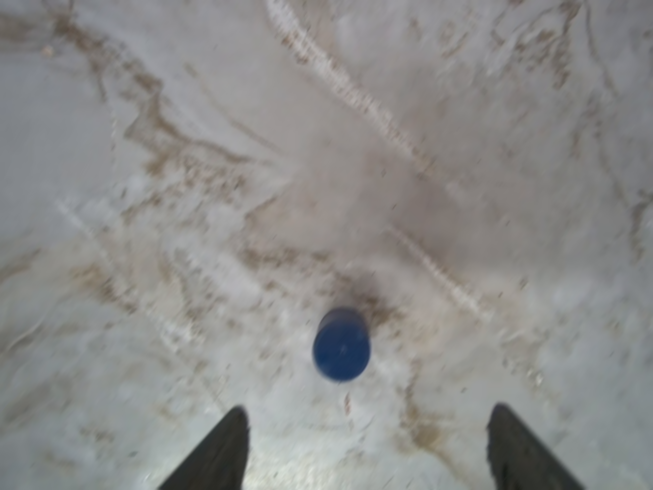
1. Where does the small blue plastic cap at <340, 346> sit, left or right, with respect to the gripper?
I'd say left.
